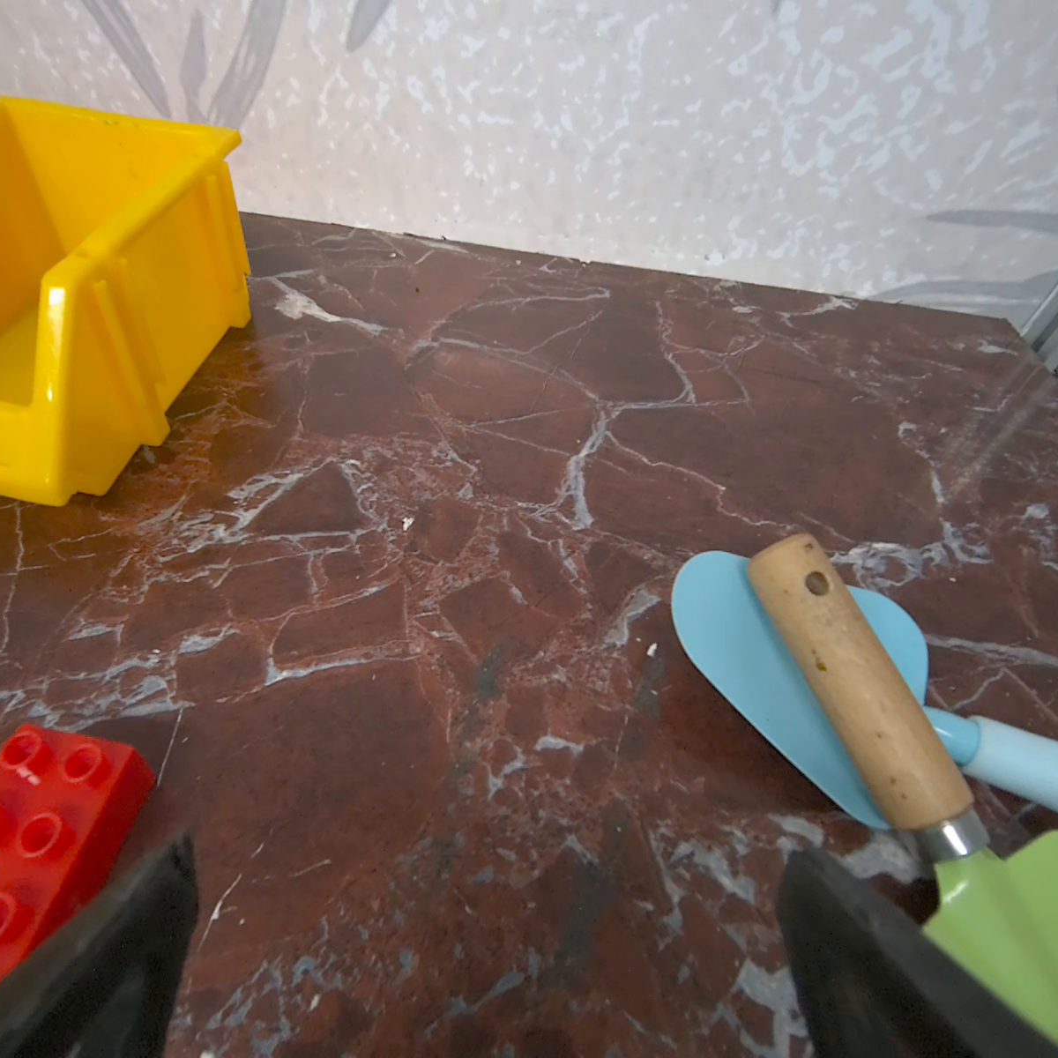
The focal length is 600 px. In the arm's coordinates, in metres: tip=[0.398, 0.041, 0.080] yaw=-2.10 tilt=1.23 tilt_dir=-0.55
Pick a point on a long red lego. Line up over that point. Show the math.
Long red lego: at (33, 843)
Spot straight below the gripper: (453, 970)
Offset right in the picture ≈ -0.101 m
Offset up in the picture ≈ 0.021 m
Picture right, in the arm's axes = (cos(yaw), sin(yaw)) = (cos(-2.10), sin(-2.10)) = (-0.505, -0.863)
Picture up, in the arm's axes = (-sin(yaw), cos(yaw)) = (0.863, -0.505)
Move = offset right × picture right + offset up × picture up = -0.101 × (-0.505, -0.863) + 0.021 × (0.863, -0.505) = (0.069, 0.077) m
New position = tip + move = (0.398, 0.041) + (0.069, 0.077) = (0.467, 0.118) m
Length of the move = √(0.069² + 0.077²) = 0.103 m
Lined up to begin with (within 0.02 m)? 0.103 ≥ 0.02, so no
